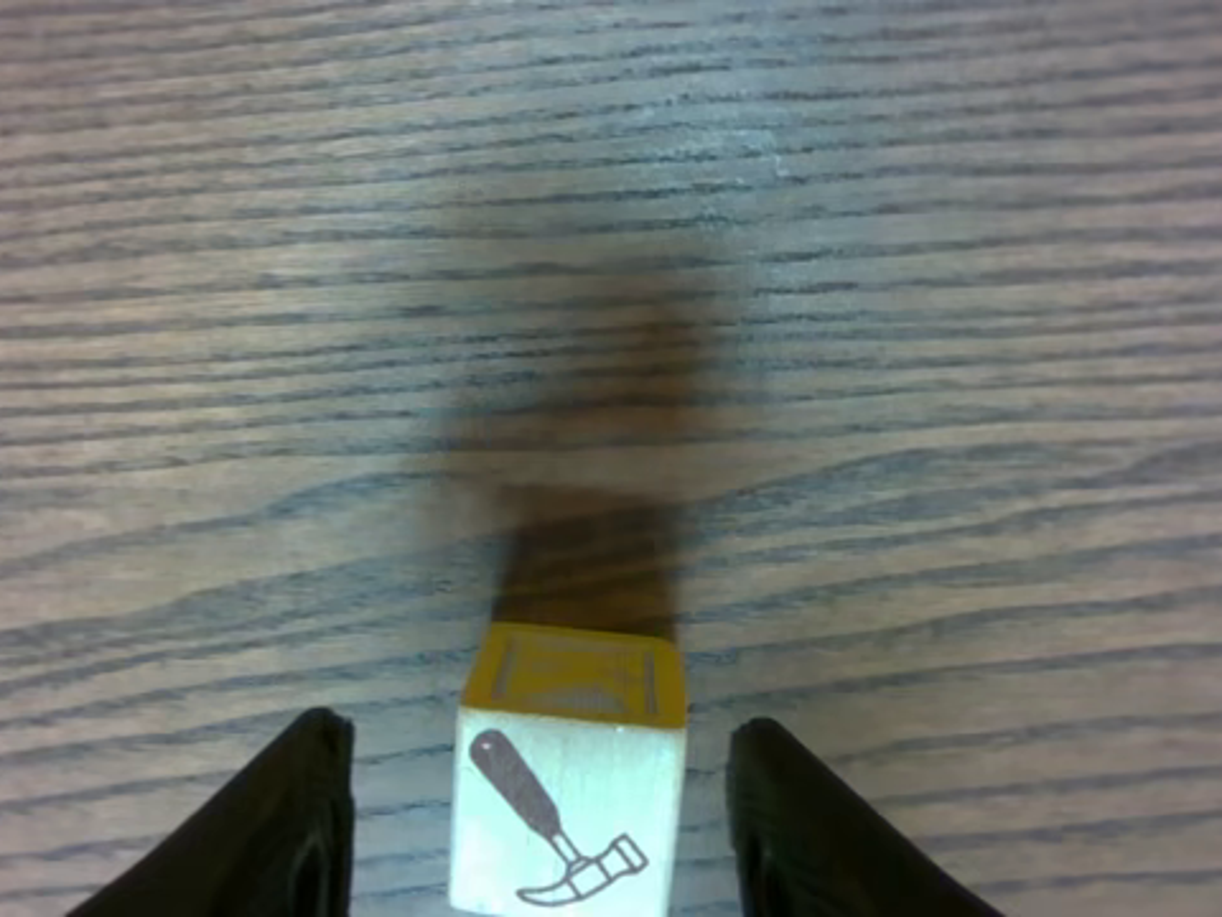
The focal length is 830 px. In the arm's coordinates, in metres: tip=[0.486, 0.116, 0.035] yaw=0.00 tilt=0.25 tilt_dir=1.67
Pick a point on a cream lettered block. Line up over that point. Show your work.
Cream lettered block: at (568, 752)
Spot straight below the gripper: (566, 707)
Gap right in the image ≈ 0.001 m
Gap up in the image ≈ -0.005 m
Image right, in the arm's axes = (cos(yaw), sin(yaw)) = (cos(0.00), sin(0.00)) = (1.000, 0.000)
Image up, in the arm's axes = (-sin(yaw), cos(yaw)) = (0.000, 1.000)
Move = gap right × image right + gap up × image up = 0.001 × (1.000, 0.000) + (-0.005) × (0.000, 1.000) = (0.001, -0.005) m
New position = tip + move = (0.486, 0.116) + (0.001, -0.005) = (0.487, 0.111) m
Length of the move = √(0.001² + (-0.005)²) = 0.005 m
Already lined up (within 0.02 m)? 0.005 < 0.02, so yes
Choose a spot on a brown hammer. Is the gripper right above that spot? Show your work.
Brown hammer: at (599, 869)
Spot straight below the gripper: (566, 707)
Gap right in the image ≈ 0.005 m
Gap up in the image ≈ -0.021 m
Image right, in the arm's axes = (cos(yaw), sin(yaw)) = (cos(0.00), sin(0.00)) = (1.000, 0.000)
Image up, in the arm's axes = (-sin(yaw), cos(yaw)) = (0.000, 1.000)
Move = gap right × image right + gap up × image up = 0.005 × (1.000, 0.000) + (-0.021) × (0.000, 1.000) = (0.005, -0.021) m
New position = tip + move = (0.486, 0.116) + (0.005, -0.021) = (0.491, 0.095) m
Length of the move = √(0.005² + (-0.021)²) = 0.022 m
Lined up (within 0.02 m)? 0.022 ≥ 0.02, so no
